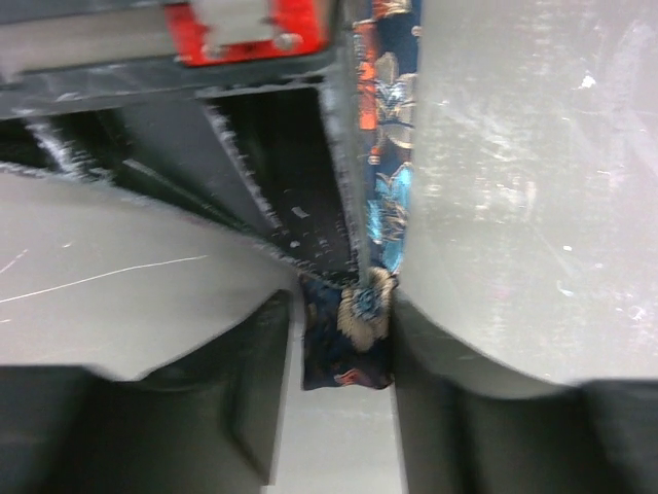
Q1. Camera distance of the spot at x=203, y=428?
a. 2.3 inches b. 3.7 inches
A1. a.

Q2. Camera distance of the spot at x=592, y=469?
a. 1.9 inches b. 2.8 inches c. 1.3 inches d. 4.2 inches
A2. c.

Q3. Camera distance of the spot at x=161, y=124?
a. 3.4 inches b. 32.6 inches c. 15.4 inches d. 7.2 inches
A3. a.

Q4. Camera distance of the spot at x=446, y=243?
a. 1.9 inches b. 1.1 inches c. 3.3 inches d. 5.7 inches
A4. d.

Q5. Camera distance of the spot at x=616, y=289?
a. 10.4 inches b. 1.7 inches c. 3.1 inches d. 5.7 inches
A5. d.

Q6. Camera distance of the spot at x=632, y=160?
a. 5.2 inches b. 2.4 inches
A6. a.

